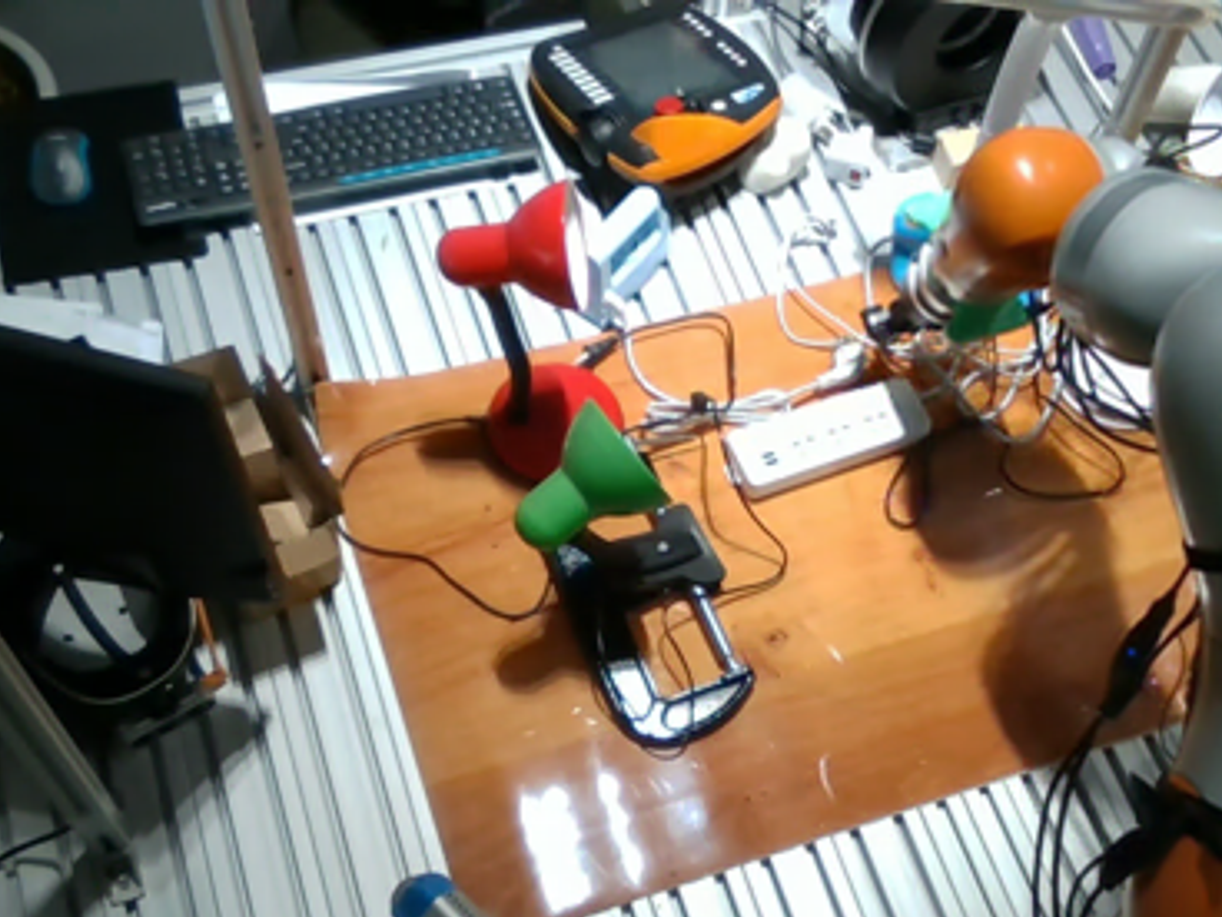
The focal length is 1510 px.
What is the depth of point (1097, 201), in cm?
107.4
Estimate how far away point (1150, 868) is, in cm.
97.6
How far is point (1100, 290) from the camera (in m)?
1.045
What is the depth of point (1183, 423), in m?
0.888
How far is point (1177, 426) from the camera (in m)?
0.894
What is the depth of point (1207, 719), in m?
0.966
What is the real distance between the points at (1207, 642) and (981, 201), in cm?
43.0
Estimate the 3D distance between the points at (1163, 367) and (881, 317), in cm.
63.3
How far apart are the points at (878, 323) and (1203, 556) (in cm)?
63.6
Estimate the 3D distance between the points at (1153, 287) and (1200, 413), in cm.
17.5
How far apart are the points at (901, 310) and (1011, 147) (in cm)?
32.7
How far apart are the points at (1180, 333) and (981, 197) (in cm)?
36.0
